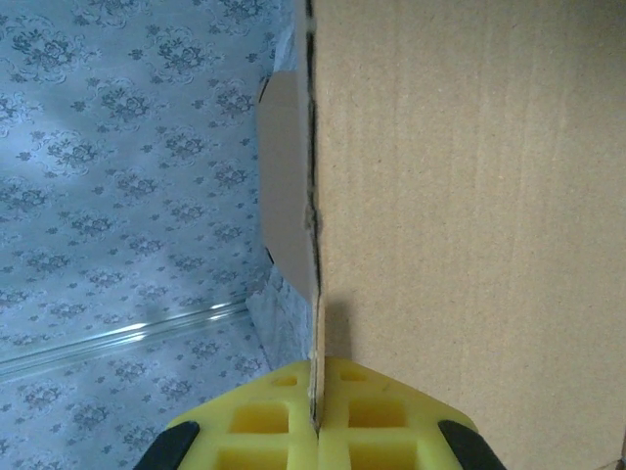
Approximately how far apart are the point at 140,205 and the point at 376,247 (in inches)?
19.50

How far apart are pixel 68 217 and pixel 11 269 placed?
115 mm

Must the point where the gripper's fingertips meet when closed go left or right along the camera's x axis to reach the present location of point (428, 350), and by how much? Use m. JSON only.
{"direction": "right", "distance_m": 0.039}

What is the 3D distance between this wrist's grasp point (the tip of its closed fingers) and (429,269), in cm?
5.6

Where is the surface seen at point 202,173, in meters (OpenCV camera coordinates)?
(-0.159, -0.088, 0.545)

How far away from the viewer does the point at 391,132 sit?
0.114m

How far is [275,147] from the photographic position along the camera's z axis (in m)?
0.458

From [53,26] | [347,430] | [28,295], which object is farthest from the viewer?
[28,295]

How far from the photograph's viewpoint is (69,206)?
49.2 centimetres

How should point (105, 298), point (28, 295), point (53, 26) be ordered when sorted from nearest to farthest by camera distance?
point (53, 26)
point (28, 295)
point (105, 298)

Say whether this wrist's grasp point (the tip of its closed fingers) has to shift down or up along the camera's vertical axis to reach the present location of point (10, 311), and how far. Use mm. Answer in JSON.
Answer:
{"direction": "down", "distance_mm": 79}

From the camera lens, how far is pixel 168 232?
1.944 feet

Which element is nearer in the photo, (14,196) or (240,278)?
(14,196)

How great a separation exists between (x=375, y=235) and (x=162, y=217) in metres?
0.511

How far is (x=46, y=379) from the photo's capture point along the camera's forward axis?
2.052 ft

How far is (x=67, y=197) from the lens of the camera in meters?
0.483

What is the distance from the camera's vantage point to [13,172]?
436mm

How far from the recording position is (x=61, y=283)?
0.571 m

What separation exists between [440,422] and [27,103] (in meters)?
0.492

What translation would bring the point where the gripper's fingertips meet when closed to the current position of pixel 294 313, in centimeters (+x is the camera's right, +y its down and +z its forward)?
(-2.8, 7.1, 42.8)

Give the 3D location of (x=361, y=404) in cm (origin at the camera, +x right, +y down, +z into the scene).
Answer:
(0.9, 3.2, 7.2)

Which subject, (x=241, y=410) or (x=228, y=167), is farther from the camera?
(x=228, y=167)

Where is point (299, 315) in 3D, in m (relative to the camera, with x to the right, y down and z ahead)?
(-0.019, 0.106, 0.504)

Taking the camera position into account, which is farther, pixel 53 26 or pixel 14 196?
pixel 14 196

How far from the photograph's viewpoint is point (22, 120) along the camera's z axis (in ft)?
1.326

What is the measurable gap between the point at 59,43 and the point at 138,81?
0.255 ft

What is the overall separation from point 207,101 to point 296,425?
475mm
